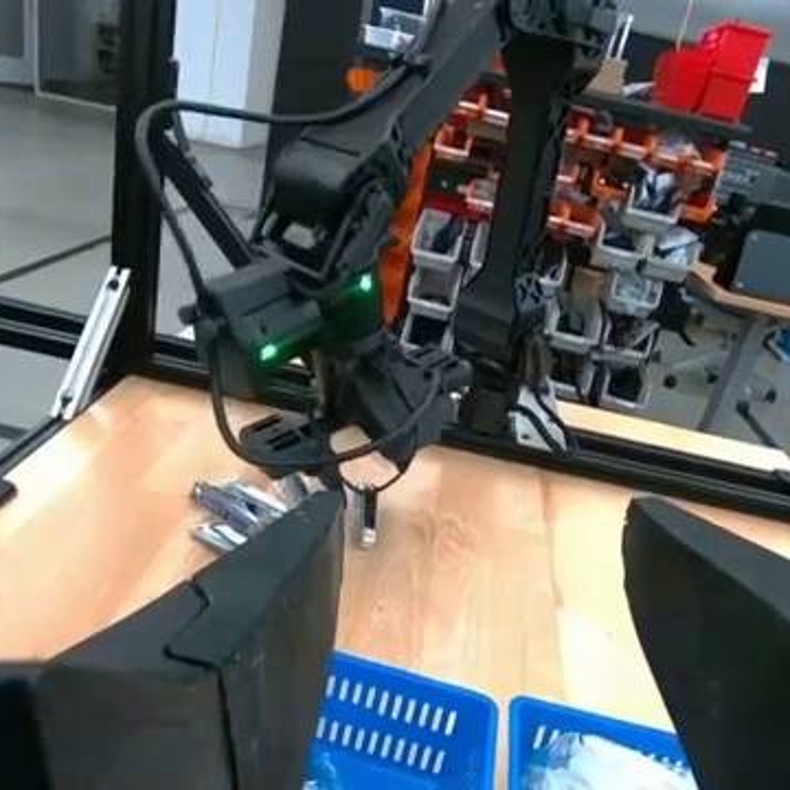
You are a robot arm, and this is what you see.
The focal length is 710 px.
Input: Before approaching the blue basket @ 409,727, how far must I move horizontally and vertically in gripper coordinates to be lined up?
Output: left: 11 mm, down: 225 mm
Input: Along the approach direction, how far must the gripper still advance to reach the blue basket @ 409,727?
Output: about 179 mm
